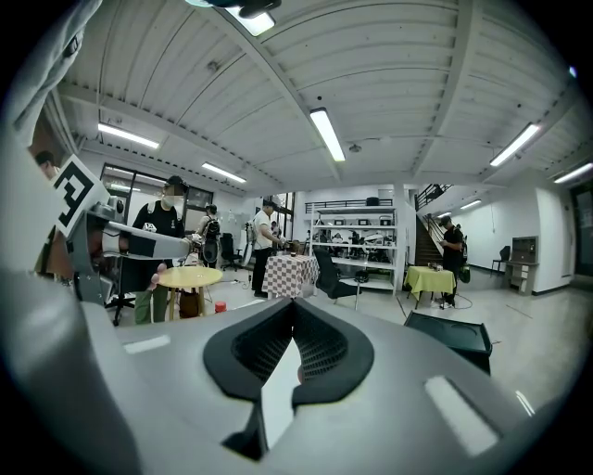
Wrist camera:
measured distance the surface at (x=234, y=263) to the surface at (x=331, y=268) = 3.94 m
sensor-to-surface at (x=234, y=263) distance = 4.63 m
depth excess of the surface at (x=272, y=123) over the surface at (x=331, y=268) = 0.31 m
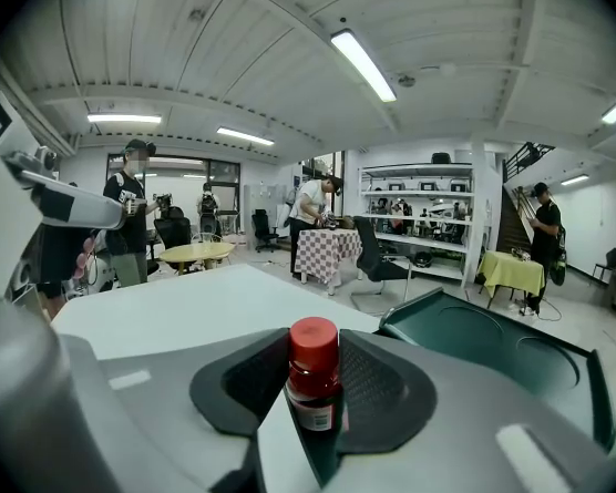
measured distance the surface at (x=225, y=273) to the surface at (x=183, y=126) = 4.29 m
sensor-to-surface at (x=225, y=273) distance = 0.53 m
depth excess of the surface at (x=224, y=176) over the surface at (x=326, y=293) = 2.49 m
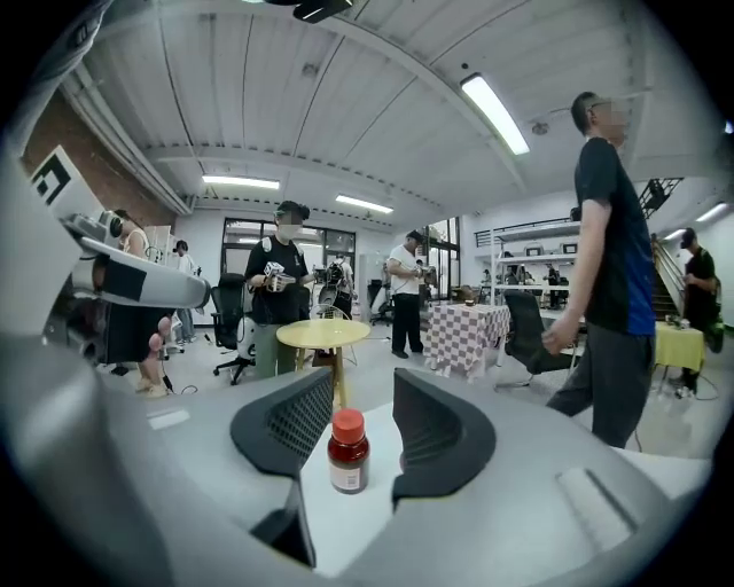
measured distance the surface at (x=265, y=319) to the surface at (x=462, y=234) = 8.02 m
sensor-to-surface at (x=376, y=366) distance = 2.11 m
